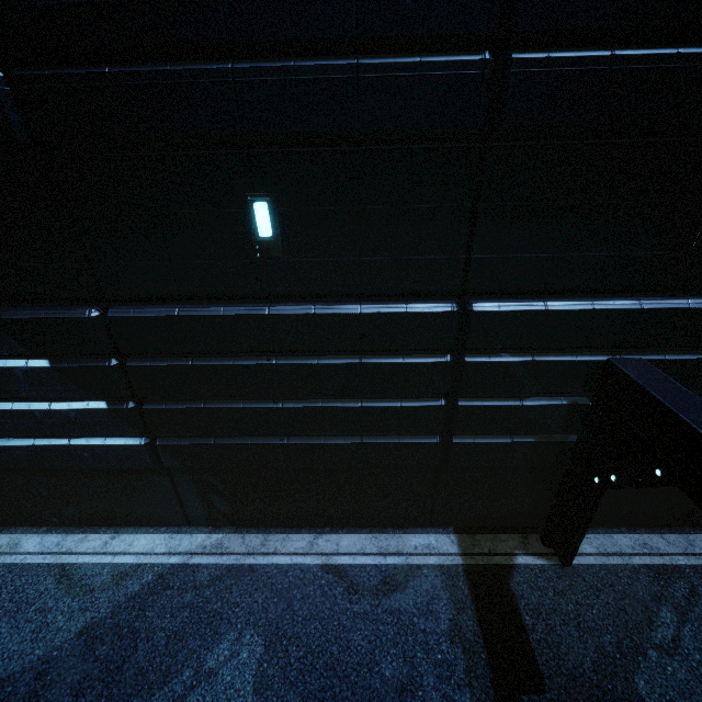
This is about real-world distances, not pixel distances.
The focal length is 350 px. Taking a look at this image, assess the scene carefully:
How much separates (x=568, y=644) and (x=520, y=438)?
3826 millimetres

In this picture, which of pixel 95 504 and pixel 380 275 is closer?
pixel 380 275

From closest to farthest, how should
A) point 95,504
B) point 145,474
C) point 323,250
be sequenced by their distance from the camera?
point 323,250 → point 145,474 → point 95,504

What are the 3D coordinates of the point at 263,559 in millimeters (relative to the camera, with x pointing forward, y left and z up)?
(8070, 2005, -4804)

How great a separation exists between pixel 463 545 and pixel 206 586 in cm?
582

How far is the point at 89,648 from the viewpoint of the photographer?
6664 mm

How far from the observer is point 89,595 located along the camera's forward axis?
7.50m

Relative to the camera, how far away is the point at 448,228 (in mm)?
5262

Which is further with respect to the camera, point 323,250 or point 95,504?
point 95,504

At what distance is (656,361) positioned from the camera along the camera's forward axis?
606cm

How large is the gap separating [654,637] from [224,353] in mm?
9633

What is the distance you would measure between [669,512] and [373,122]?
1055 cm

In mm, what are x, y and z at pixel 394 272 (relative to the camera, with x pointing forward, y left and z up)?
(5594, -690, 1250)

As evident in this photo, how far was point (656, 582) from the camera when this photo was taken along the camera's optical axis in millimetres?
7445

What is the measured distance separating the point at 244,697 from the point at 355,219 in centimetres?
815

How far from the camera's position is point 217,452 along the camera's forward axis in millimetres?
7250

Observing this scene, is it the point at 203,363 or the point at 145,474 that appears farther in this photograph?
the point at 145,474

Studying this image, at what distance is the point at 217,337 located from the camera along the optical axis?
5961mm

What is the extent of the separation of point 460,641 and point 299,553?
368cm

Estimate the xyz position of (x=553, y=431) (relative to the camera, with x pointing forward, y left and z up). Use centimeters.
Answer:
(685, -395, -157)

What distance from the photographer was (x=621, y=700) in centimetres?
587

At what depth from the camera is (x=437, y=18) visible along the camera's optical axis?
3.97 metres

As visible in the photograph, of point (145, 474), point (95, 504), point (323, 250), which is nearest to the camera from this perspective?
point (323, 250)
